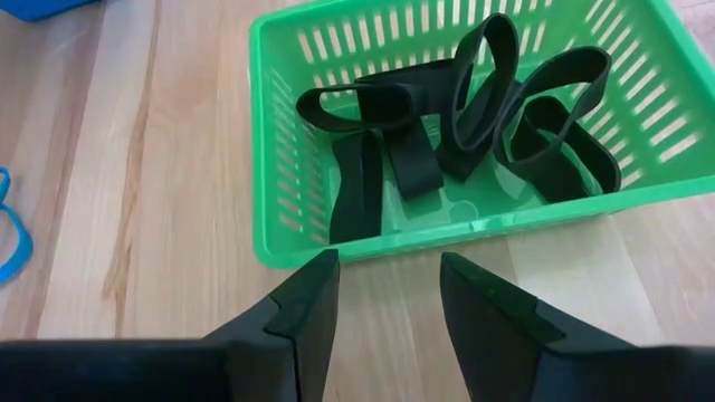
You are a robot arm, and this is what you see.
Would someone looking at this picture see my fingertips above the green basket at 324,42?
No.
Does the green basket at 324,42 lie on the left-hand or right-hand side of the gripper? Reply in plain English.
Relative to my fingers, the green basket at 324,42 is on my left.
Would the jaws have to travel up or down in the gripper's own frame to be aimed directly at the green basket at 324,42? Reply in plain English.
In the tool frame, pointing straight at the green basket at 324,42 requires the gripper to move up.
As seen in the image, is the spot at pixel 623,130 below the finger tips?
No.
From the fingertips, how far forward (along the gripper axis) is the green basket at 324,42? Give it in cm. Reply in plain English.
Along where the gripper points, the separation between its tips and the green basket at 324,42 is 8.6 centimetres.
